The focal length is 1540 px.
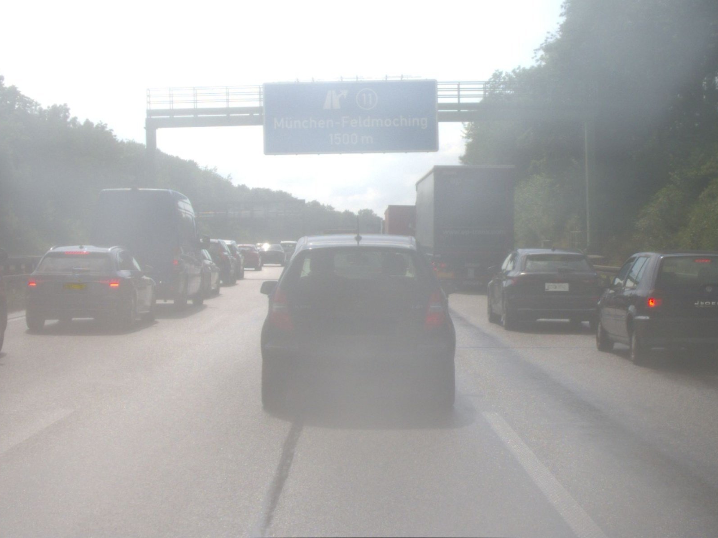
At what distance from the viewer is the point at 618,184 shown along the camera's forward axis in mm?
79697

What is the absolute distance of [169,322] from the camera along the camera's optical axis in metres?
28.7

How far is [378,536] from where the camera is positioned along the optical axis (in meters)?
8.09

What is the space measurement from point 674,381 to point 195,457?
8016 millimetres

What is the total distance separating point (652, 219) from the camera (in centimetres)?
7125

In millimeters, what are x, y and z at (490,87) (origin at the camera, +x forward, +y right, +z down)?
(70075, 6007, -8230)

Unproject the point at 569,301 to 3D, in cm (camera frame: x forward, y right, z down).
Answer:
(2578, 353, 55)

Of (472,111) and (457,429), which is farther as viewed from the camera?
(472,111)

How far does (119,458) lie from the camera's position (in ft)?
35.2

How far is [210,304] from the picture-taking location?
32665 mm

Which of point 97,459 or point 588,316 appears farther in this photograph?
point 588,316

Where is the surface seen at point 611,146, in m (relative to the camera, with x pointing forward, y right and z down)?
(79.80, 13.15, -6.35)

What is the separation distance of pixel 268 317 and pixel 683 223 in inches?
1973

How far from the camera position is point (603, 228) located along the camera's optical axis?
7055 cm

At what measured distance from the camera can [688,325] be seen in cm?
1808

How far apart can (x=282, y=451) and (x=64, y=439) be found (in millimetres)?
1778

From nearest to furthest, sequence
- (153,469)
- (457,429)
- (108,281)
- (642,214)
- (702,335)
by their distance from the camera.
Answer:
(153,469), (457,429), (702,335), (108,281), (642,214)

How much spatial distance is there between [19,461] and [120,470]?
0.76 m

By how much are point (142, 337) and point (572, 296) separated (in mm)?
7202

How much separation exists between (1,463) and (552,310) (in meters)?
16.3

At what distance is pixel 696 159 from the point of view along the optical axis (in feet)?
223

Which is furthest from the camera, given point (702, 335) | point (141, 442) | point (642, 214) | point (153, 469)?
point (642, 214)
